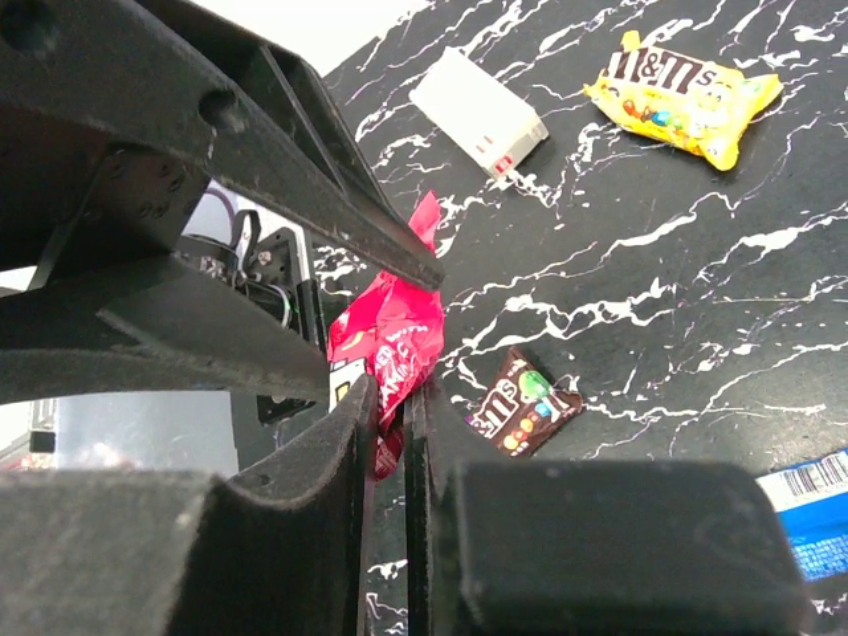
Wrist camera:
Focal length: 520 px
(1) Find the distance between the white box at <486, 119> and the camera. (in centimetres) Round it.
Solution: 40 centimetres or so.
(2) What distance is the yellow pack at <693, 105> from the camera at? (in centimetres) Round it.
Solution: That's 33 centimetres.
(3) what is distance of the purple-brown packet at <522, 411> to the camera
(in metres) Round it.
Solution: It's about 0.34 metres away.
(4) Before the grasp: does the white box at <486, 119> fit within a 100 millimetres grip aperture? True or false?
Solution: True.
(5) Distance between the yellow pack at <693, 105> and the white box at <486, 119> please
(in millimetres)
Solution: Just about 143 millimetres.
